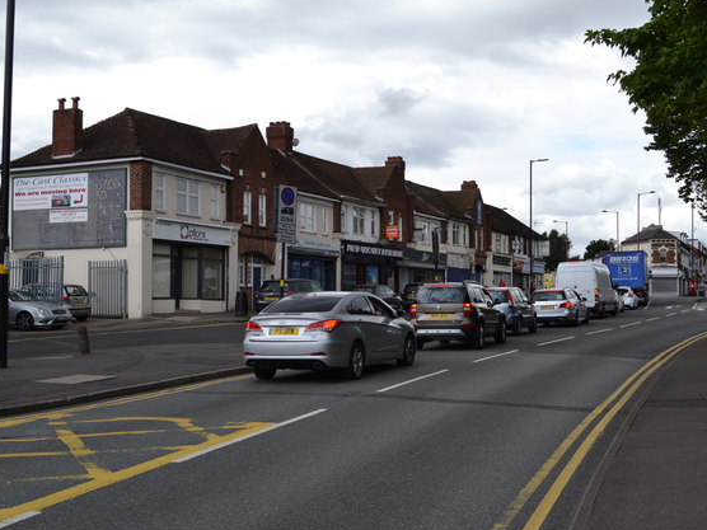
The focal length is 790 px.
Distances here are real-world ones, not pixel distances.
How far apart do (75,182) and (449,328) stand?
22.4 m

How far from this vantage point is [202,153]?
130ft

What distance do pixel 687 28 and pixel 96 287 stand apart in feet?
98.5

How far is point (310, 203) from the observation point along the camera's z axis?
46.5 meters

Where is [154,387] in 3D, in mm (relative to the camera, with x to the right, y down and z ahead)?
(-3289, 2018, 13162)

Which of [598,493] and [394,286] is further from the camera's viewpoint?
[394,286]

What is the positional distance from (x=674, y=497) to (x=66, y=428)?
22.2ft

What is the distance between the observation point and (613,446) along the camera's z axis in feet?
26.0

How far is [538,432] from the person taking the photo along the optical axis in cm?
914

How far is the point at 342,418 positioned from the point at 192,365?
267 inches

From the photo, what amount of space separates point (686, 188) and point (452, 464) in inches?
1035

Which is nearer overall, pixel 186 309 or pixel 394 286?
pixel 186 309

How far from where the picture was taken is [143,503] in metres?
6.08

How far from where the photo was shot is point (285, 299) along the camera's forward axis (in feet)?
48.0

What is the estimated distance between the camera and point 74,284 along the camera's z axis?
114 feet

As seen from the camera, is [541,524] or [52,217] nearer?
[541,524]

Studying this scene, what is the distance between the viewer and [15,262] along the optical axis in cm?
3624

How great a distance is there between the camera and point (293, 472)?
7.14 m

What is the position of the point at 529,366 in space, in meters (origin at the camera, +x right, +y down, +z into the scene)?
(3.64, 2.10, 16.38)

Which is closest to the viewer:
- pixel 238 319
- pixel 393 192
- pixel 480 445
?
pixel 480 445

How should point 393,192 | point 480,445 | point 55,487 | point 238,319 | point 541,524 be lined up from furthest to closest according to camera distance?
point 393,192, point 238,319, point 480,445, point 55,487, point 541,524

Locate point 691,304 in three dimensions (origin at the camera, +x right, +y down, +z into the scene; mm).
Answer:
(26584, 3103, 62304)

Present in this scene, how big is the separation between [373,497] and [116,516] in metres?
1.94
